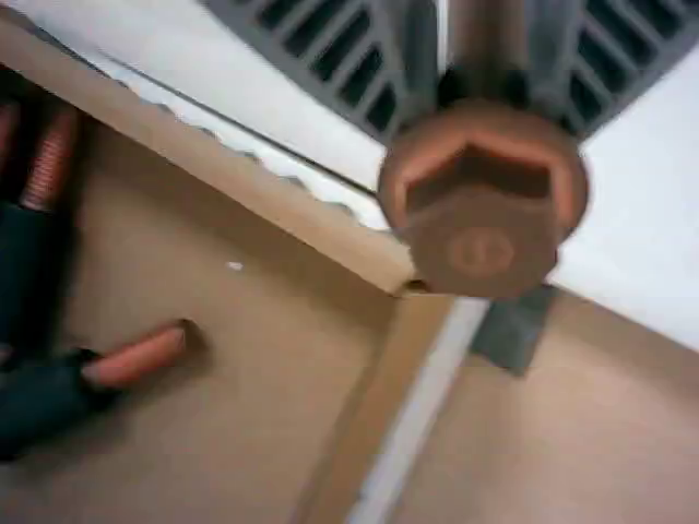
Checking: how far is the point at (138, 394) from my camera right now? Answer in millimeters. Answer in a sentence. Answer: From the look of it, the point at (138, 394) is 234 mm from the camera.
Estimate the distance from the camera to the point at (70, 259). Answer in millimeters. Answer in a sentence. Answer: The point at (70, 259) has a depth from the camera of 227 mm.
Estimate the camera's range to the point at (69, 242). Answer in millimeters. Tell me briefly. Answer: The camera depth at the point at (69, 242) is 227 mm.
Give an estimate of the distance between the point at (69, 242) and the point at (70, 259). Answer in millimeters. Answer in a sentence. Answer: The distance of the point at (69, 242) from the point at (70, 259) is about 8 mm.
